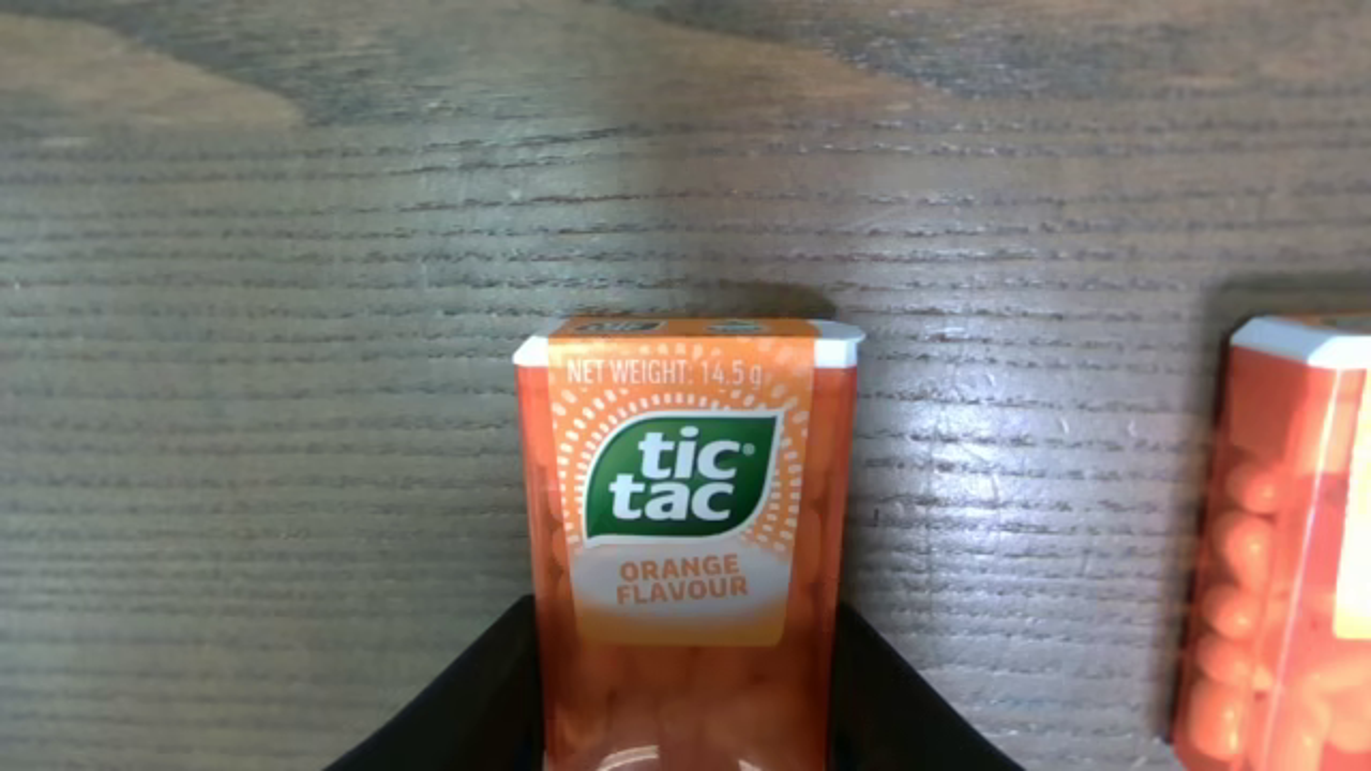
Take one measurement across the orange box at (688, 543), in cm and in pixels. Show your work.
True span ≈ 3.5 cm
Edges: (532, 543), (838, 543)
Span in pixels = 838 − 532 = 306 px
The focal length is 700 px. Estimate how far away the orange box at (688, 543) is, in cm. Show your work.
Distance from the camera = focal length × true span / span in pixels = 700 × 3.5 / 306 = 8.0 cm
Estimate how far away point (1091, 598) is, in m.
0.093
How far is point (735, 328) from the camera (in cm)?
8.0
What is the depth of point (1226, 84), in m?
0.078
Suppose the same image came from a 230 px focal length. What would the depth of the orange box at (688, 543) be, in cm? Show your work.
Distance from the camera = focal length × true span / span in pixels = 230 × 3.5 / 306 = 2.6 cm
